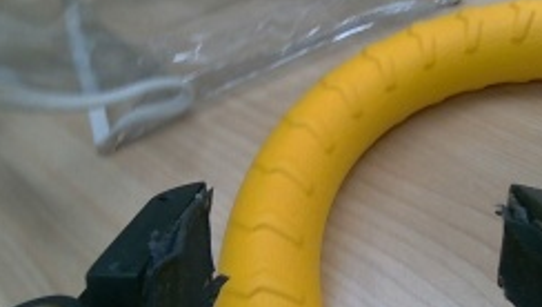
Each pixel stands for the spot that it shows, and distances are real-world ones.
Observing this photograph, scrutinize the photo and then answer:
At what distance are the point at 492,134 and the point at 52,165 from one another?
249mm

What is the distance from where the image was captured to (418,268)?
0.20 m

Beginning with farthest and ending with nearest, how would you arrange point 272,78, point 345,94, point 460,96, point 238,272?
point 272,78 → point 460,96 → point 345,94 → point 238,272

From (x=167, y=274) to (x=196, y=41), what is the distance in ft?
0.97

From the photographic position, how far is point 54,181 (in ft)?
0.95

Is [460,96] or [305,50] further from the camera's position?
[305,50]

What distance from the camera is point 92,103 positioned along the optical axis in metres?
0.24

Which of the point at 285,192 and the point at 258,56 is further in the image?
the point at 258,56

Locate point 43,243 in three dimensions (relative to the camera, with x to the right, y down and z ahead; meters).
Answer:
(-0.118, 0.047, 0.260)

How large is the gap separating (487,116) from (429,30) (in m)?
0.05

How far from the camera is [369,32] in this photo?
1.022 feet

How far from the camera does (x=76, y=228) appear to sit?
0.26 metres

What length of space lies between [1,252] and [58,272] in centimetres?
4.2

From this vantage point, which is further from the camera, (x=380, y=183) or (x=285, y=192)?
(x=380, y=183)

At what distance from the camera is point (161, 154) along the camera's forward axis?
0.28m

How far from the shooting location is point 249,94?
300 mm

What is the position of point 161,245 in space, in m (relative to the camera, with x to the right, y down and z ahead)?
(-0.017, 0.015, 0.077)

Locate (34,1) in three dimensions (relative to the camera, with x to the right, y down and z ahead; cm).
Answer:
(-20.8, -13.4, 45.7)

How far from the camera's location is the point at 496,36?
0.22m

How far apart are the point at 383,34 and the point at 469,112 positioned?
0.09 m

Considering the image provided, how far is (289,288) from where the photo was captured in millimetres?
166

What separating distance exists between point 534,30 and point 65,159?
26.5 cm

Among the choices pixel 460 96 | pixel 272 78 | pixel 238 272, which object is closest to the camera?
pixel 238 272
